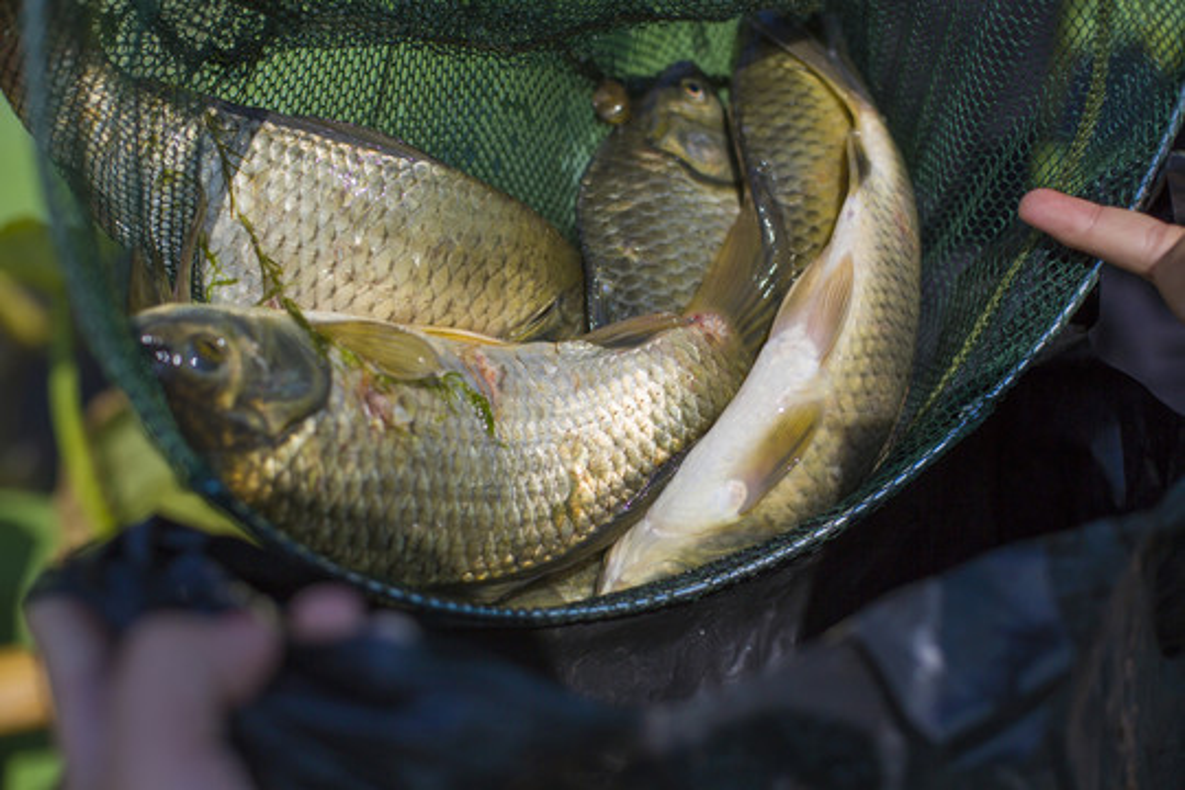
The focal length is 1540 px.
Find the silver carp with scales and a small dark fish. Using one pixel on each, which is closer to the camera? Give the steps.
Silver carp with scales: pixel (459, 422), depth ~ 51.5 cm
Small dark fish: pixel (657, 200), depth ~ 63.6 cm
Depths: 51.5 < 63.6
Closer: silver carp with scales
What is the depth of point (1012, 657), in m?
0.36
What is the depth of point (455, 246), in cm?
56.9
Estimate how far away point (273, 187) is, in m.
0.54
